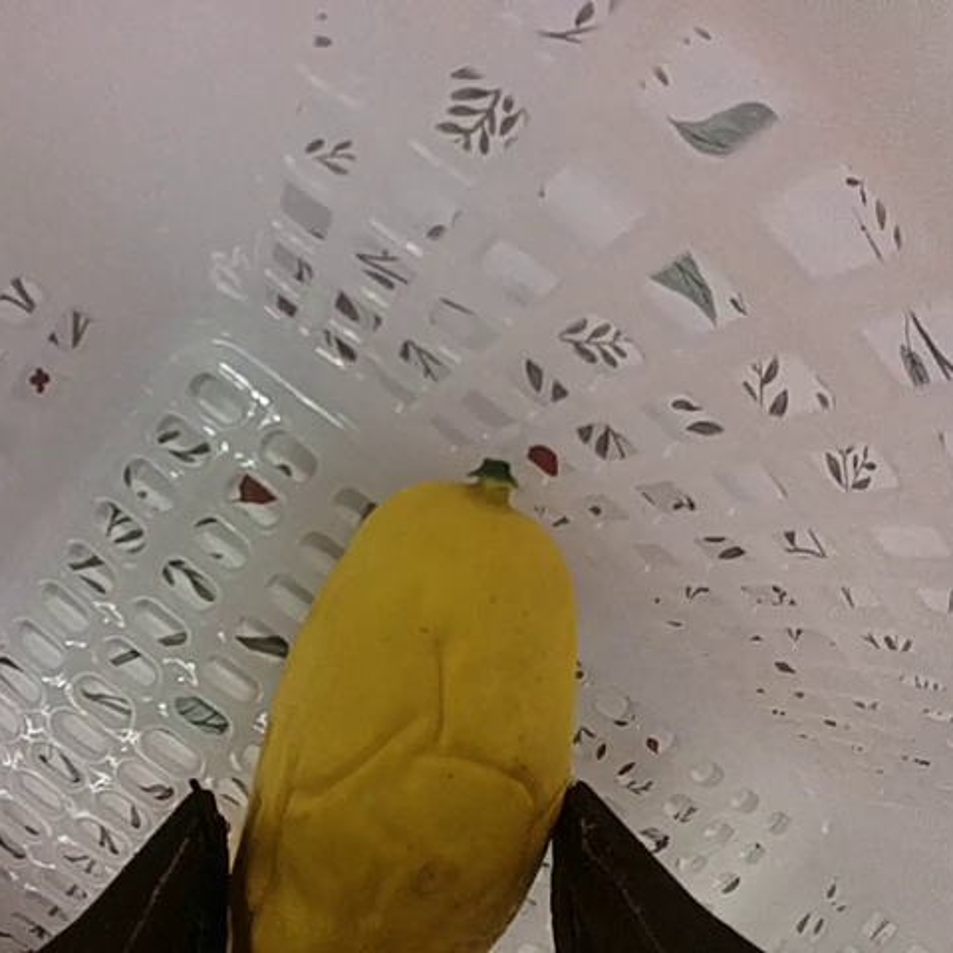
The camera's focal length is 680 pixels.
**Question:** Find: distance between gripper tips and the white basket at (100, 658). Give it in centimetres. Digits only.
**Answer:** 6.0

